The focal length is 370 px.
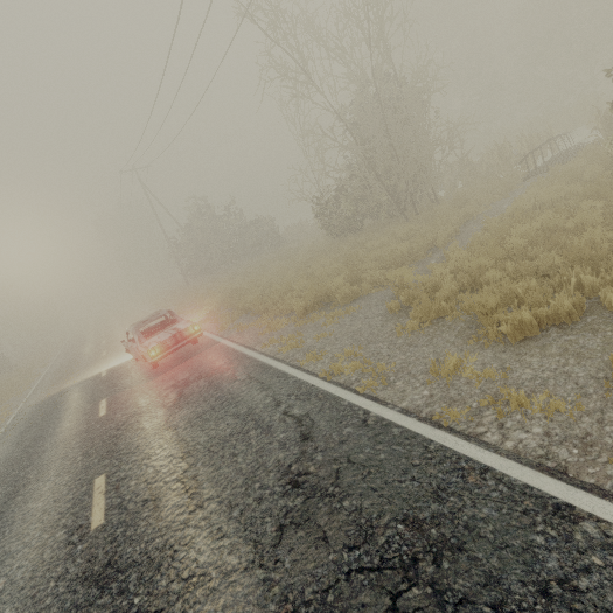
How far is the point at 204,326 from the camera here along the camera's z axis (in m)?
15.6

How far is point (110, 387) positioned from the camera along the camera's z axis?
38.7 ft

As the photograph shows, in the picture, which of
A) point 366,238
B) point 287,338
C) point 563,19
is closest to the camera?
point 287,338

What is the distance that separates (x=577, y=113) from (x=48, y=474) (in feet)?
109

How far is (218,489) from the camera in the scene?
4633mm

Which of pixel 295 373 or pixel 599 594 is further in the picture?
pixel 295 373

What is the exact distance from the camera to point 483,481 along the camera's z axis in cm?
328

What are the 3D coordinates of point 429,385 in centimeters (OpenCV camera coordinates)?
(171, 110, 521)

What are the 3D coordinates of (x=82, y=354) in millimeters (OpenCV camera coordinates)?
(-13248, 2815, 22237)

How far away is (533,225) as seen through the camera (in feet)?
28.3

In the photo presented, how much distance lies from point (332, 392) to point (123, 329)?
22909 millimetres

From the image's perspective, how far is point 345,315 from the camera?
9457mm

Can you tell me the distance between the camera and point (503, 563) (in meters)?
2.60

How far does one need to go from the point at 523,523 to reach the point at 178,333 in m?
9.79

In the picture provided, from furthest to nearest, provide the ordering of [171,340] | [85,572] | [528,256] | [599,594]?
[171,340] → [528,256] → [85,572] → [599,594]

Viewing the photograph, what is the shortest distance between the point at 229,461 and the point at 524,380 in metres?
3.93

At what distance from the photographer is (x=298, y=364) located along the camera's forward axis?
7.72 m

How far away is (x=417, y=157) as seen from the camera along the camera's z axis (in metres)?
15.8

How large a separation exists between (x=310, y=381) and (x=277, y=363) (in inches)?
62.3

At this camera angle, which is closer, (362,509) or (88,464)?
(362,509)

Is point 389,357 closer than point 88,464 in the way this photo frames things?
Yes
